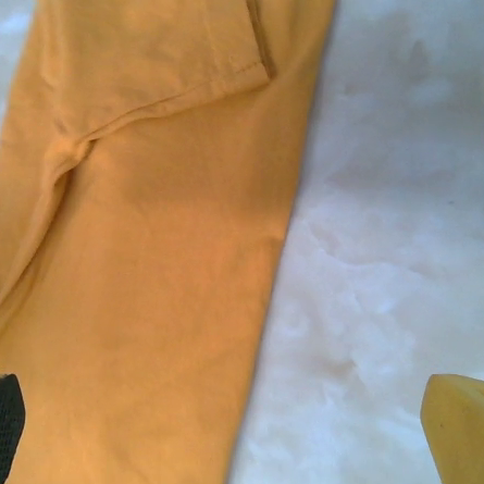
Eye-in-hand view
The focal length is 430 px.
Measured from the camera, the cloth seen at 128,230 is 21.3 cm away.
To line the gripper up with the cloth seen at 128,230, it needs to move 4.5 cm left.
